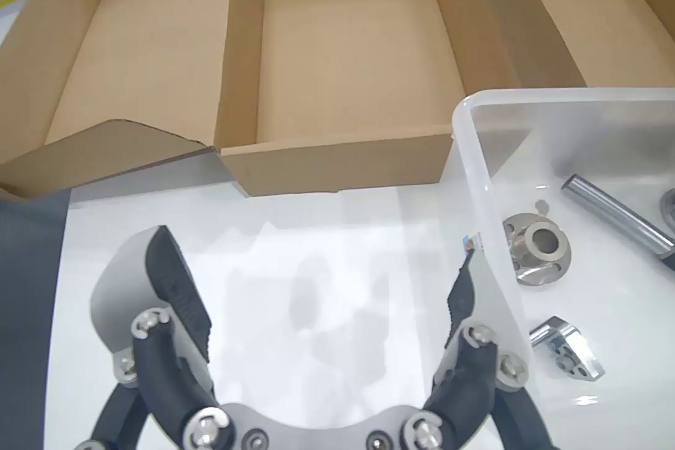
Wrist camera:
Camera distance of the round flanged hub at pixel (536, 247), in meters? 0.21 m
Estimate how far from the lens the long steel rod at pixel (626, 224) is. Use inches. 8 in
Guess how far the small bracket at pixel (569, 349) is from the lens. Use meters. 0.18 m
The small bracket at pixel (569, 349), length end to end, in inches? 2 in
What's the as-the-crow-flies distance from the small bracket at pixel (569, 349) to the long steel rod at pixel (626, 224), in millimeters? 113 mm
